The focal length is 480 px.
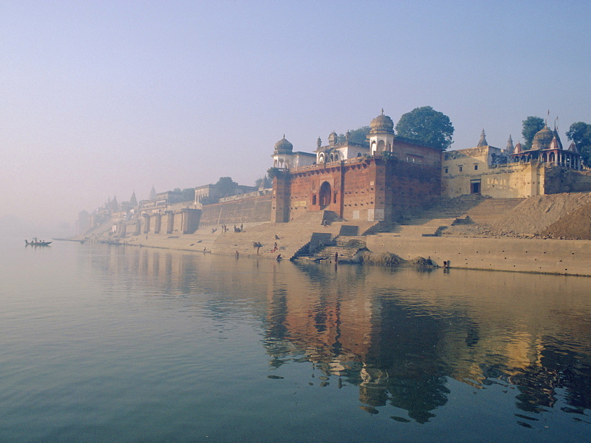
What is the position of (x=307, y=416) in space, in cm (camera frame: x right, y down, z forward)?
(16, 263, 642)

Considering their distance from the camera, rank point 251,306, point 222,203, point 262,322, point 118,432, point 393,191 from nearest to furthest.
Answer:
point 118,432 < point 262,322 < point 251,306 < point 393,191 < point 222,203

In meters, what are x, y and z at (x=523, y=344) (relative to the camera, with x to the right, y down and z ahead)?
(4.89, 2.65, 10.28)

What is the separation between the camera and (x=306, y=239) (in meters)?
37.1

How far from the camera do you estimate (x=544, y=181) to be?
37060mm

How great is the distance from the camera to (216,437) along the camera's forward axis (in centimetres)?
578

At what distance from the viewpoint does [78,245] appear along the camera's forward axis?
2857 inches

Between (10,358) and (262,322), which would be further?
(262,322)

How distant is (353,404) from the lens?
22.5 feet

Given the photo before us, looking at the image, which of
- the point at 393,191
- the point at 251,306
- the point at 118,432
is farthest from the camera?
the point at 393,191

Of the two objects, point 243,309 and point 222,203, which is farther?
point 222,203

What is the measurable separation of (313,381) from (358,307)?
7.10 m

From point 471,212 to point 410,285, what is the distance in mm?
20109

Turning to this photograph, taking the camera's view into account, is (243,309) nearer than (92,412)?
No

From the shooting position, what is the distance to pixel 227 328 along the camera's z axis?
11.6 m

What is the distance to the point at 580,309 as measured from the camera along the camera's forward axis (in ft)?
47.7

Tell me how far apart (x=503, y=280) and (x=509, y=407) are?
1710 centimetres

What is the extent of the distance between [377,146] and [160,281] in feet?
91.3

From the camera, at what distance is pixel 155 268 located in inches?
1126

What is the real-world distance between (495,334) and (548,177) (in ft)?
101

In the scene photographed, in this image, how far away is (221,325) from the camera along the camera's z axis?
38.8 feet

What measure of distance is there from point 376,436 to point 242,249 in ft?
123

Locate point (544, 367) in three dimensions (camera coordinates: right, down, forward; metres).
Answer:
(4.56, 2.66, 8.73)
